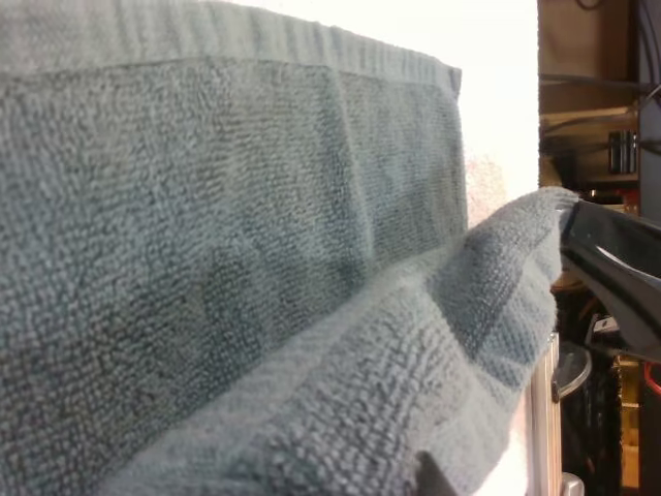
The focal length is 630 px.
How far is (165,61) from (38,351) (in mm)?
46

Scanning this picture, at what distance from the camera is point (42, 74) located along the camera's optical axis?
0.078m

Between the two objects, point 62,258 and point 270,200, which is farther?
point 270,200

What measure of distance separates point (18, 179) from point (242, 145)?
4.1 cm

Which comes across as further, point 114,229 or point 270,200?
point 270,200

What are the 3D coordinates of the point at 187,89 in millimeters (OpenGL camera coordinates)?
(-24, 26, -97)

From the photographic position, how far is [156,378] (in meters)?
0.092

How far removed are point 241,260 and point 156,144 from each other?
26 millimetres

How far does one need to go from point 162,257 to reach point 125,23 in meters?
0.034

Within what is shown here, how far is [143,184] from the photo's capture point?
0.089 meters

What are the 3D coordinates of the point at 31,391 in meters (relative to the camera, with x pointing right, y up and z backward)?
(-0.037, -0.016, -0.076)

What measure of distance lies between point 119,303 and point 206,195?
2.4 cm

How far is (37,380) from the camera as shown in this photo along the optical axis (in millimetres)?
76

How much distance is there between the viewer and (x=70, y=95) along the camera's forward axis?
8.1 centimetres

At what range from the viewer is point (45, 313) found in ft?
0.252

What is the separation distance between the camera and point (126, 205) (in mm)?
87

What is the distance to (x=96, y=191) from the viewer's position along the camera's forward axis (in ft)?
0.273

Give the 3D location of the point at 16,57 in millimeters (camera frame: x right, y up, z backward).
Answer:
(-39, 24, -76)

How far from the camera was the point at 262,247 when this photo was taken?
0.114 meters

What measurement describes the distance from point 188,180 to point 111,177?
14 millimetres
